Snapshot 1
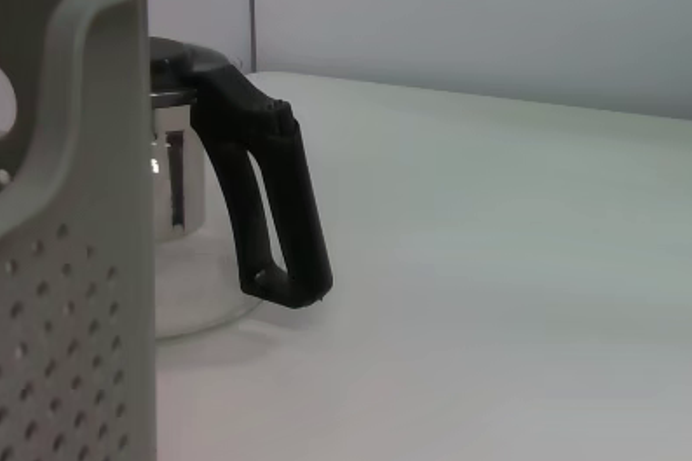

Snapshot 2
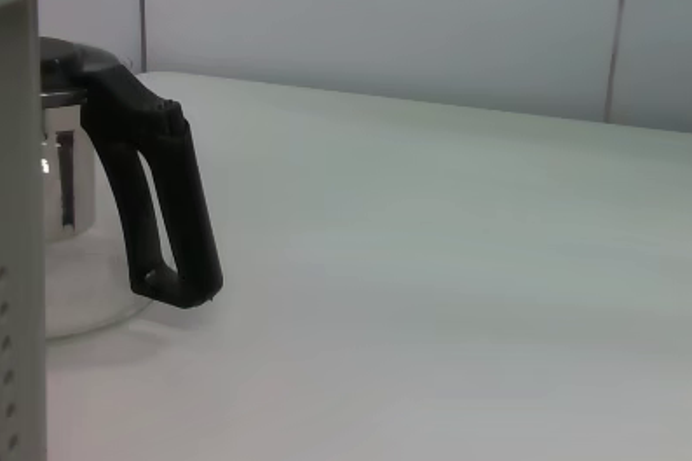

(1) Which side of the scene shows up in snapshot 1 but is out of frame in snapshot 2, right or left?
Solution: Left.
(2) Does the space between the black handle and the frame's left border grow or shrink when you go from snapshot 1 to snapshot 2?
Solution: Shrink.
